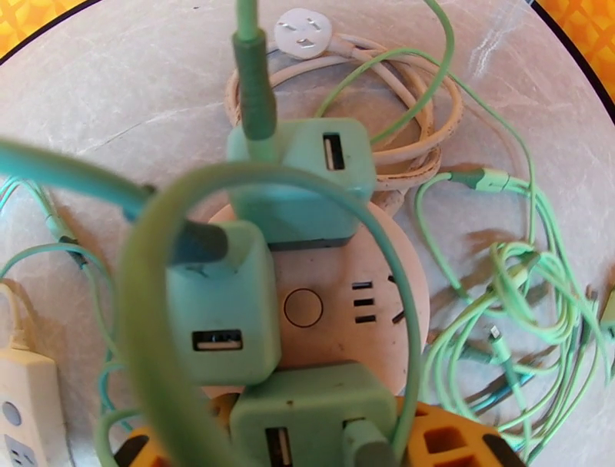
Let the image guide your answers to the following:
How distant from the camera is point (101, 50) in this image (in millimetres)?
183

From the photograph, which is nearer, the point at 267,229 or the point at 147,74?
the point at 267,229

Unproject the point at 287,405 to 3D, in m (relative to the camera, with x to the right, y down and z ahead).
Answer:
(-0.005, 0.035, 0.065)

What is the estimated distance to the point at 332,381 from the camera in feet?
0.251

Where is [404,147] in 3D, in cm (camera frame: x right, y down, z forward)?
(4.8, -5.0, 15.6)

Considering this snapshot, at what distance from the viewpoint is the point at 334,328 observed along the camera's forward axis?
0.112 metres

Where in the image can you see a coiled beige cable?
(411, 157)

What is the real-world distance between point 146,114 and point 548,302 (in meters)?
0.271

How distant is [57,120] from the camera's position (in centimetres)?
16.5

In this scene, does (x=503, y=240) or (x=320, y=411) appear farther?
(x=503, y=240)

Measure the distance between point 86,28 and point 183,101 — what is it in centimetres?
19.3

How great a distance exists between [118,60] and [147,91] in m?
0.059

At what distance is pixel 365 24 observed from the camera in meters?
0.198

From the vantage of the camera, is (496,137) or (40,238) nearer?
(40,238)

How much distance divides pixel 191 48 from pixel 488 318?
0.254 meters

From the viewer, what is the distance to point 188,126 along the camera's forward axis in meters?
0.166

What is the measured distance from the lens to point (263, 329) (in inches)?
2.79

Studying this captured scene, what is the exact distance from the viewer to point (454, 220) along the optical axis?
0.532ft

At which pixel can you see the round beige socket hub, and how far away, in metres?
[304, 307], 0.112 metres
